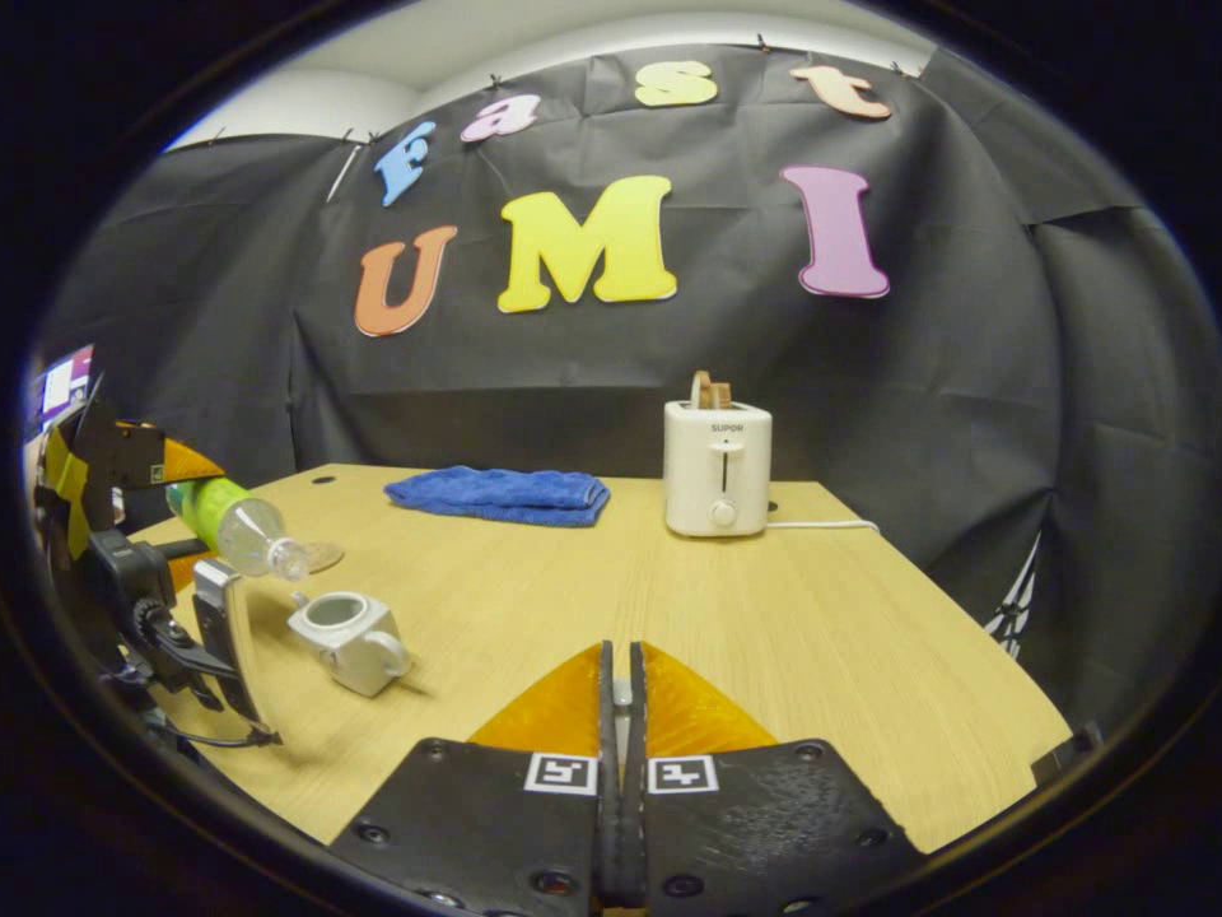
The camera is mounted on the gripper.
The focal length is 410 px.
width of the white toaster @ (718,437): 12.5 cm
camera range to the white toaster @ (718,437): 44.3 cm
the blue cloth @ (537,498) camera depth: 55.2 cm
